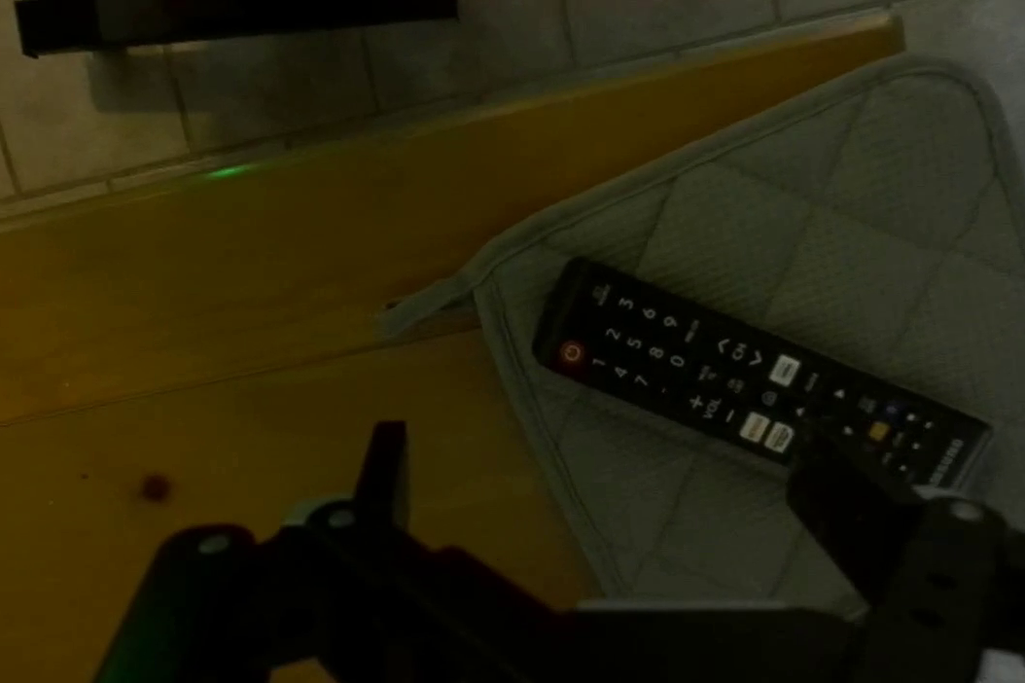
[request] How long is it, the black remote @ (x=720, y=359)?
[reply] 17.3 cm, roughly.
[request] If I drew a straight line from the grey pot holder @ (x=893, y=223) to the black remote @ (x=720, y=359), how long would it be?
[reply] Straight line: 9.2 cm.
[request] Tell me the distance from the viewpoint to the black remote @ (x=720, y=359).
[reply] That's 27.0 cm.
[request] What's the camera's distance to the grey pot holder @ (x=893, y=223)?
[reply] That's 28.4 cm.
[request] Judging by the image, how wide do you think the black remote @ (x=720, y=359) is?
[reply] 4.4 cm, roughly.
